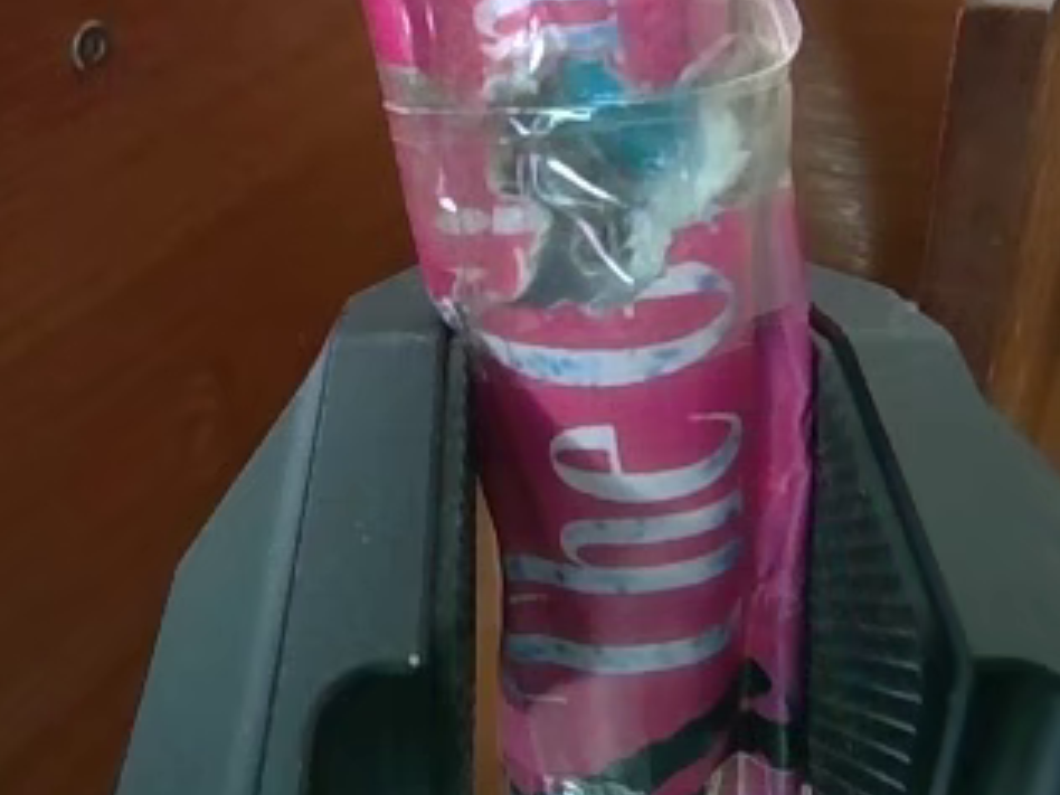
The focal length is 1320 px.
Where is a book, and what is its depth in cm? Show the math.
Position in the image: (535, 28)
Opposite edges: (410, 210), (789, 137)
Apparent span = √((789 - 410)² + (210 - 137)²) = 386 px
True span ≈ 2.2 cm
Distance from the camera = focal length · true span / apparent span = 1320 · 2.2 / 386 = 7.5 cm
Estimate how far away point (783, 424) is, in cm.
8.0
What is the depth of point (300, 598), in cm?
6.3
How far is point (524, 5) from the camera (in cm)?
6.9
